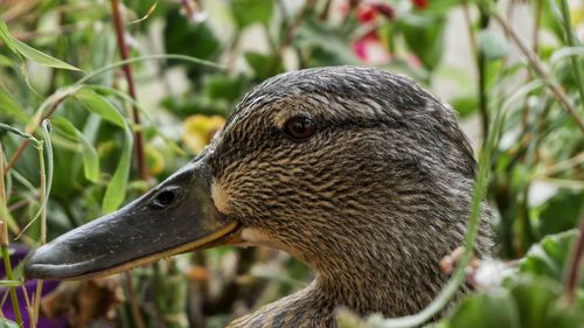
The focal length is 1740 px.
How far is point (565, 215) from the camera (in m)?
0.582
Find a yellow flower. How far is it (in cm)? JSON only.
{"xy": [200, 131], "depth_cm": 59.2}
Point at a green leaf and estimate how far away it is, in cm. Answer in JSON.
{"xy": [126, 149], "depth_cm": 47.9}
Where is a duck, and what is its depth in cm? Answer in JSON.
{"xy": [307, 196], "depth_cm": 47.5}
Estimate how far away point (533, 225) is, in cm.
60.4
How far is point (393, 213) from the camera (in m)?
0.470
